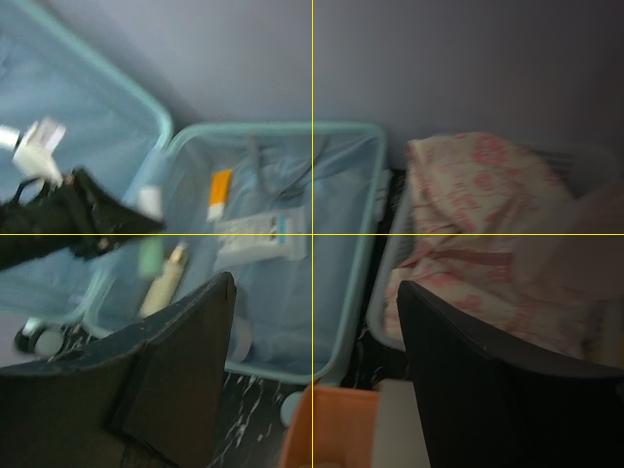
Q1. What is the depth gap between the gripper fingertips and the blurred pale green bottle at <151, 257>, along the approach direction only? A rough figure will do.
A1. about 217 millimeters

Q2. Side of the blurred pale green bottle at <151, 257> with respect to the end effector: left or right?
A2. left

